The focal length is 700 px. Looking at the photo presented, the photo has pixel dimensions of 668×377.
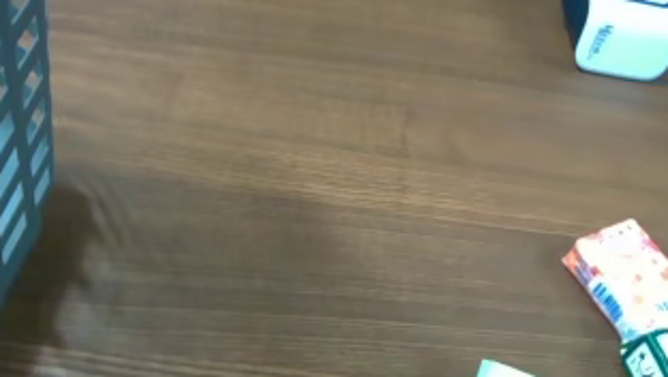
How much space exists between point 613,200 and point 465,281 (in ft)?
0.48

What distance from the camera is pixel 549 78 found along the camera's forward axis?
57.6cm

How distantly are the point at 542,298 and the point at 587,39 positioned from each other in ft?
0.84

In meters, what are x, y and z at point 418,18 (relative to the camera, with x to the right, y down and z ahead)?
(0.075, -0.149, 0.605)

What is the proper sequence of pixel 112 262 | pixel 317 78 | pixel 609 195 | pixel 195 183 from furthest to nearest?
pixel 317 78, pixel 609 195, pixel 195 183, pixel 112 262

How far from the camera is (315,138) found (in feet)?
1.61

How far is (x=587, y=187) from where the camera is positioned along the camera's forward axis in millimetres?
496

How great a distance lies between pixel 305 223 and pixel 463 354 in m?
0.13

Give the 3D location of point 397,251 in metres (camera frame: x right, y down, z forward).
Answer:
(0.040, 0.040, 0.434)

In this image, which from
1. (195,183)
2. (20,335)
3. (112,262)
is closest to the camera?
(20,335)

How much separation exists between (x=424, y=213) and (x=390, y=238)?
33mm

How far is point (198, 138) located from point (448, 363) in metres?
0.22

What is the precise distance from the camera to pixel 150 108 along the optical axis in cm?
48.8

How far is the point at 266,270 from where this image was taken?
0.41 meters

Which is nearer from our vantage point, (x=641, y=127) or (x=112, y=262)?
(x=112, y=262)

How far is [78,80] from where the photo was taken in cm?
49.6

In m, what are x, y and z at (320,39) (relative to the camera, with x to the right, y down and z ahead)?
(-0.010, -0.119, 0.564)

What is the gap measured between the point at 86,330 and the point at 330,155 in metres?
0.19

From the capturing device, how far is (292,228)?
435 mm

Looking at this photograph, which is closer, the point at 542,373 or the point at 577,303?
the point at 542,373

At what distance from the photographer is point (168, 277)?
1.317ft

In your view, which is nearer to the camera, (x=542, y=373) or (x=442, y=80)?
(x=542, y=373)

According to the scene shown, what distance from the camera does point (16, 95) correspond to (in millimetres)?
303
